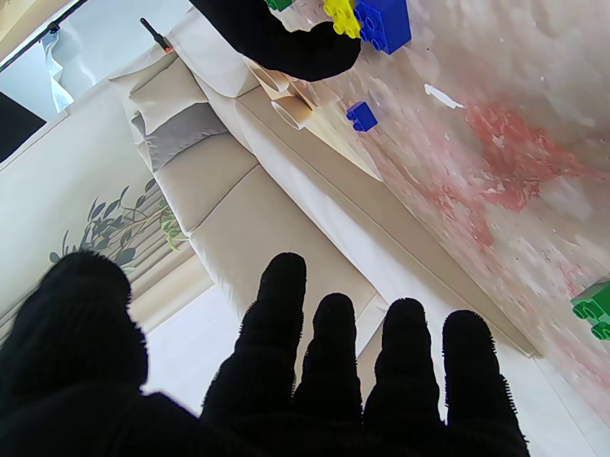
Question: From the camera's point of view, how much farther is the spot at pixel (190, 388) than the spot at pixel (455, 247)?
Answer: 104 mm

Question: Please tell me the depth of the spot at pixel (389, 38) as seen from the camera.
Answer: 226 mm

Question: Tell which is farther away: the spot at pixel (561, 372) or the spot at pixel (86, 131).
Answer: the spot at pixel (86, 131)

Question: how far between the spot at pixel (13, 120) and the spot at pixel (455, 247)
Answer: 3546 mm

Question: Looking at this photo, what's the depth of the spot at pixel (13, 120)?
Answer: 2781 mm

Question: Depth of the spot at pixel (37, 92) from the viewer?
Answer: 2608 mm

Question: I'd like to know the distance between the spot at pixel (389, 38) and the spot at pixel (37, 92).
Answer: 3277 mm

